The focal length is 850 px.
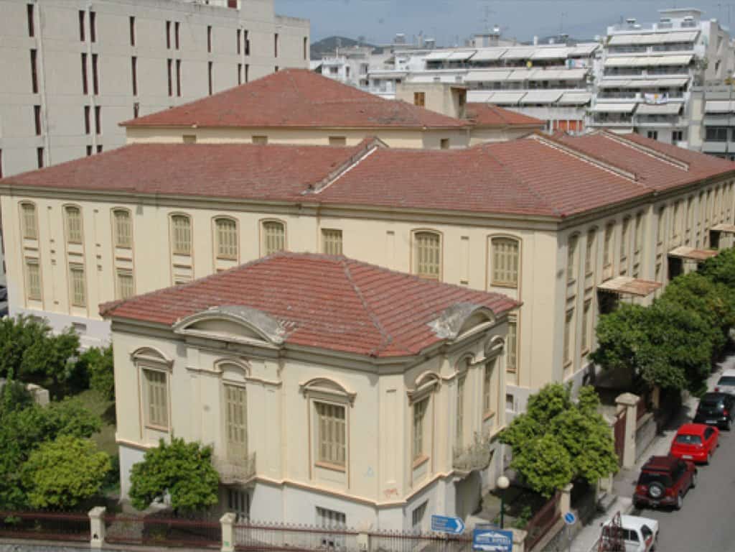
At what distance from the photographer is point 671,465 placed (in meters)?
28.2

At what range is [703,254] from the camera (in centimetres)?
4450

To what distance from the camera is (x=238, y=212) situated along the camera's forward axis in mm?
37812

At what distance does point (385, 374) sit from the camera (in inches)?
860

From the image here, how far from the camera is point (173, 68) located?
230 ft

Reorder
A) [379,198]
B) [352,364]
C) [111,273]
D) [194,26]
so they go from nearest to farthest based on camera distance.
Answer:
[352,364], [379,198], [111,273], [194,26]

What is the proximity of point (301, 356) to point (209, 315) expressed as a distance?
2.99m

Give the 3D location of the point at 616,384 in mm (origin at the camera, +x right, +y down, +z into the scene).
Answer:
(10986, 4758, 37594)

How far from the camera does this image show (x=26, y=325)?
37.0 meters

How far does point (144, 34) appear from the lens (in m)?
66.8

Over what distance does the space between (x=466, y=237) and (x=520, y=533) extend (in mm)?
13583

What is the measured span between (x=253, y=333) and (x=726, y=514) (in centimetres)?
1664

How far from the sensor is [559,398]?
1020 inches

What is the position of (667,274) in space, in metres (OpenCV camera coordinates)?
(15.87, -0.09, 45.09)

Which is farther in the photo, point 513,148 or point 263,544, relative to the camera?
point 513,148

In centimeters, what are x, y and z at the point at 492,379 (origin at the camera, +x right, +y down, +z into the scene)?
(395, 325, 2694)

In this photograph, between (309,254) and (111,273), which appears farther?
(111,273)

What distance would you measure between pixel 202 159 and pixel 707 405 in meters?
25.9

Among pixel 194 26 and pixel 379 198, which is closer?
pixel 379 198

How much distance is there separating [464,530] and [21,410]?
47.1 feet

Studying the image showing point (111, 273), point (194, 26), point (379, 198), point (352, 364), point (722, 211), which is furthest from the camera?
point (194, 26)

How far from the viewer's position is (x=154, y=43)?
67.9 meters

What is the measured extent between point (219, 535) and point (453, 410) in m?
7.46
